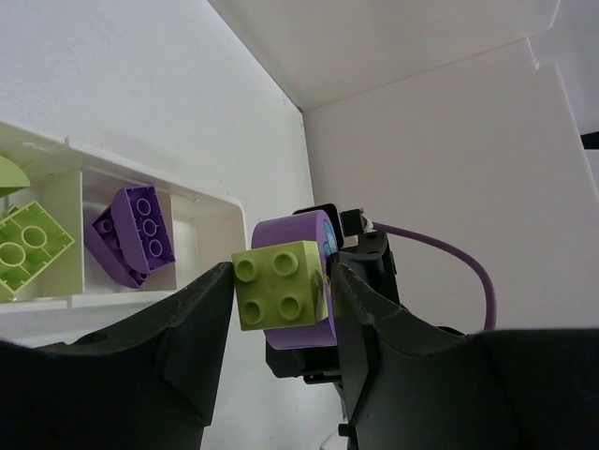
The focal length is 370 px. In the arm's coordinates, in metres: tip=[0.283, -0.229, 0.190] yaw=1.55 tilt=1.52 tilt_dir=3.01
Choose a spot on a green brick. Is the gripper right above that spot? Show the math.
Green brick: pixel (32, 238)
Going straight down, the gripper lands at: (287, 270)
Offset right in the image ≈ -0.027 m
Offset up in the image ≈ 0.036 m
Image right, in the arm's axes = (cos(yaw), sin(yaw)) = (cos(1.55), sin(1.55)) = (0.021, 1.000)
Image up, in the arm's axes = (-sin(yaw), cos(yaw)) = (-1.000, 0.021)
Move = offset right * image right + offset up * image up = -0.027 * (0.021, 1.000) + 0.036 * (-1.000, 0.021) = (-0.037, -0.026) m
Goal = tip + move = (0.283, -0.229) + (-0.037, -0.026) = (0.246, -0.255) m
Length of the move = sqrt((-0.037)^2 + (-0.026)^2) = 0.045 m
Lined up (within 0.02 m)? 0.045 >= 0.02, so no
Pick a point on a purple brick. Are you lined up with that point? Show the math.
Purple brick: pixel (140, 227)
Going straight down, the gripper lands at: (287, 270)
Offset right in the image ≈ 0.034 m, after correcting for the viewing angle (in raw pixels, the point is left of the landing spot)
Offset up in the image ≈ 0.079 m
Image right, in the arm's axes = (cos(yaw), sin(yaw)) = (cos(1.55), sin(1.55)) = (0.021, 1.000)
Image up, in the arm's axes = (-sin(yaw), cos(yaw)) = (-1.000, 0.021)
Move = offset right * image right + offset up * image up = 0.034 * (0.021, 1.000) + 0.079 * (-1.000, 0.021) = (-0.078, 0.036) m
Goal = tip + move = (0.283, -0.229) + (-0.078, 0.036) = (0.205, -0.193) m
Length of the move = sqrt((-0.078)^2 + 0.036^2) = 0.086 m
Lined up (within 0.02 m)? 0.086 >= 0.02, so no
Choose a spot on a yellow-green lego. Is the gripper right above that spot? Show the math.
Yellow-green lego: pixel (279, 290)
Going straight down, the gripper lands at: (287, 270)
Offset right in the image ≈ -0.006 m
Offset up in the image ≈ -0.011 m
Image right, in the arm's axes = (cos(yaw), sin(yaw)) = (cos(1.55), sin(1.55)) = (0.021, 1.000)
Image up, in the arm's axes = (-sin(yaw), cos(yaw)) = (-1.000, 0.021)
Move = offset right * image right + offset up * image up = -0.006 * (0.021, 1.000) + (-0.011) * (-1.000, 0.021) = (0.011, -0.006) m
Goal = tip + move = (0.283, -0.229) + (0.011, -0.006) = (0.294, -0.235) m
Length of the move = sqrt(0.011^2 + (-0.006)^2) = 0.013 m
Lined up (within 0.02 m)? 0.013 < 0.02, so yes
